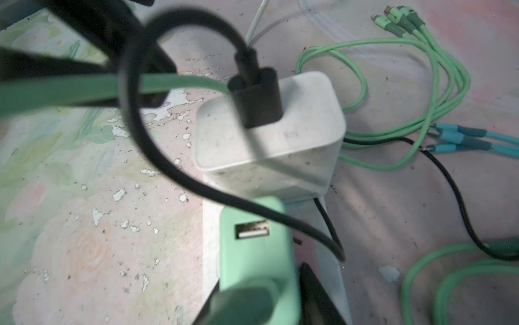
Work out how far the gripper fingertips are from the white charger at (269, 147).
roughly 64 millimeters
